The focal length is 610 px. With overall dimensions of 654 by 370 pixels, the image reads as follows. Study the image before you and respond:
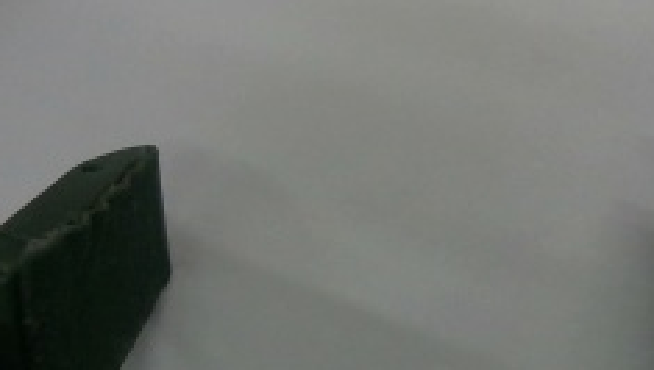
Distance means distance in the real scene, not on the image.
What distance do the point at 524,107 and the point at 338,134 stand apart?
36 millimetres

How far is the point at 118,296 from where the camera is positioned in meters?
0.078

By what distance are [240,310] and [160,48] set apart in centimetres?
5.5

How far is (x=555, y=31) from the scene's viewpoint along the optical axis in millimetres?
119

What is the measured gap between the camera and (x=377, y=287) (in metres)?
0.101

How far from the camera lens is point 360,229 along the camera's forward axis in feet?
0.344

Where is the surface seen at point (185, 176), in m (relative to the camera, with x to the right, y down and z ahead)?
(-0.025, -0.002, 0.110)

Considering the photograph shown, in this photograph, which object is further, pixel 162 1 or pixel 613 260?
pixel 162 1

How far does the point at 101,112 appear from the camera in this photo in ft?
0.381

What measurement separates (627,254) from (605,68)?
0.125 ft

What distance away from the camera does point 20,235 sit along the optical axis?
0.066 m

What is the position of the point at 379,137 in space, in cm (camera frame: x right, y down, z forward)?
(1.0, -0.9, 11.1)

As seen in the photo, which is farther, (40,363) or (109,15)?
(109,15)

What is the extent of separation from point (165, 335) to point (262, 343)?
0.051ft

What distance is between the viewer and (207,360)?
0.321 ft

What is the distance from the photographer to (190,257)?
0.104 meters

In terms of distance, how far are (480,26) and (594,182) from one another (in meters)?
0.039

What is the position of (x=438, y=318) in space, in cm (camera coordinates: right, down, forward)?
(1.8, 2.1, 9.9)

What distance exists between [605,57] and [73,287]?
0.338 feet

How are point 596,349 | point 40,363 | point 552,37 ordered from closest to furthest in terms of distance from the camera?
point 40,363 → point 596,349 → point 552,37

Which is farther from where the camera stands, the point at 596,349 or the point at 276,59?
the point at 276,59

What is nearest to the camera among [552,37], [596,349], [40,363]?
[40,363]

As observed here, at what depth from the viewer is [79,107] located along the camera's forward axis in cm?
11.7
